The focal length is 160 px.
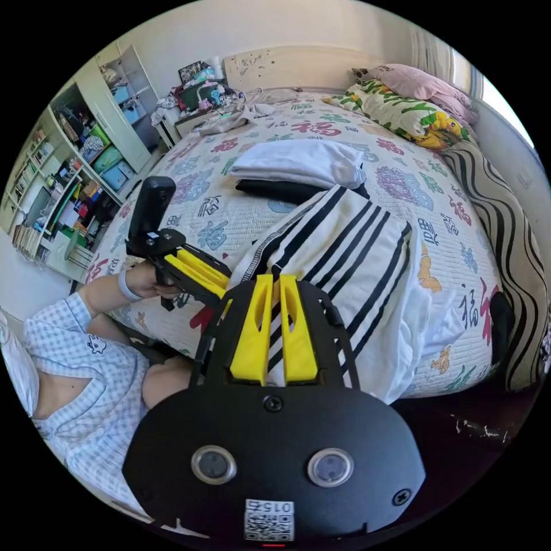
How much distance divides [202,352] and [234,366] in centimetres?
1.8

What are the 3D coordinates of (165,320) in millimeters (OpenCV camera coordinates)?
(-242, 93, 308)

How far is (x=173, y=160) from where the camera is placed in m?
0.62

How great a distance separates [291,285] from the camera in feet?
0.35

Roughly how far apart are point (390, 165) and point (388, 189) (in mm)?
147

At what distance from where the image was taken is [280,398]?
1.81 inches

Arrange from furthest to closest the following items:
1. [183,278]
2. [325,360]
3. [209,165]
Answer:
1. [209,165]
2. [183,278]
3. [325,360]

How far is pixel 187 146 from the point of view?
66.1 cm

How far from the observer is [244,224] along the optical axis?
35.4 cm

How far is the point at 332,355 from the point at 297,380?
1.9cm

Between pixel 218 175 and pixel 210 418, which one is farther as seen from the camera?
pixel 218 175

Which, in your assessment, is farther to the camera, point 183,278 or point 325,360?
point 183,278

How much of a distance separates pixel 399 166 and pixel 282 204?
439 millimetres

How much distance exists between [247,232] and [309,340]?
1.028 ft

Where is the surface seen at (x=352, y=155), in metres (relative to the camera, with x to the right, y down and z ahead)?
(0.183, -0.287, 0.286)

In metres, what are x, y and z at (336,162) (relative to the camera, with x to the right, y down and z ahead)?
(0.142, -0.262, 0.295)

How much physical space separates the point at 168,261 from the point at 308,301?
0.505 ft

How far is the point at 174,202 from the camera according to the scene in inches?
17.51

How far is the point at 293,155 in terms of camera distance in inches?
12.57

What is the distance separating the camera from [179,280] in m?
0.15

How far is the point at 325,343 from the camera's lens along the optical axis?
69mm

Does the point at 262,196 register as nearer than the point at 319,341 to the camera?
No

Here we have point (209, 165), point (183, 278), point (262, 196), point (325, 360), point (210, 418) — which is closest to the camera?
point (210, 418)
